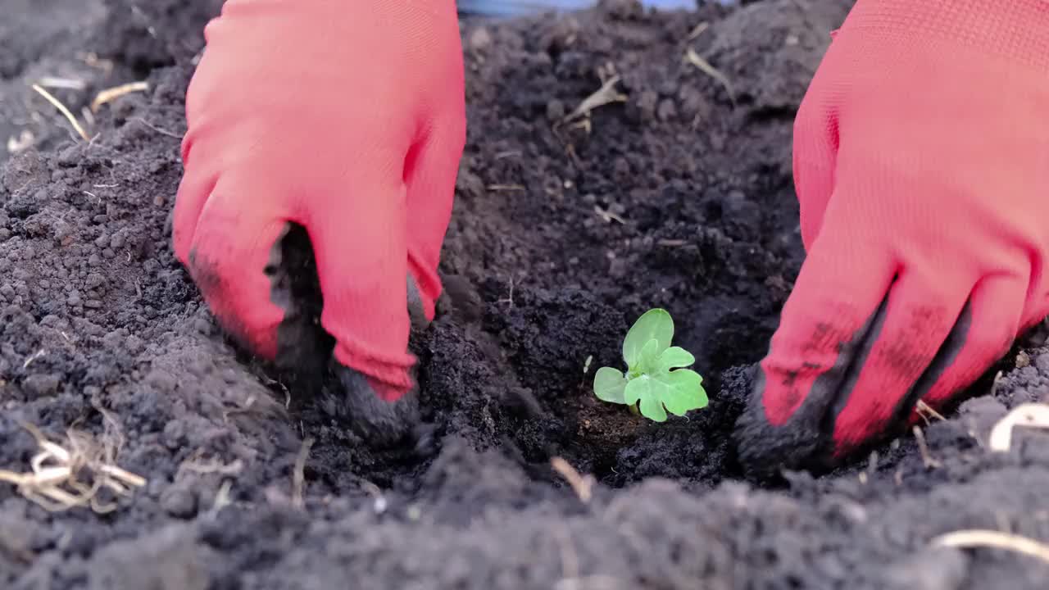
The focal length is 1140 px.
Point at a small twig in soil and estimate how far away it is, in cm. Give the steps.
Position in the image: (300, 474)
Edge pixels: (296, 507), (307, 437)
Apparent size = √((307 − 296)² + (507 − 437)²) = 71 px
Real size ≈ 2.0 cm
Distance = focal length × real size ÷ apparent size = 1140 × 2.0 ÷ 71 = 32.1 cm
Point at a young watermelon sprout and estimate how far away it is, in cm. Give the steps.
Position in the image: (652, 372)
Edge pixels: (633, 322), (665, 420)
Apparent size = √((665 − 633)² + (420 − 322)²) = 103 px
Real size ≈ 3.5 cm
Distance = focal length × real size ÷ apparent size = 1140 × 3.5 ÷ 103 = 38.7 cm
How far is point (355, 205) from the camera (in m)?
0.36
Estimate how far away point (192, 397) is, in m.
0.34
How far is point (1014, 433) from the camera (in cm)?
32.9
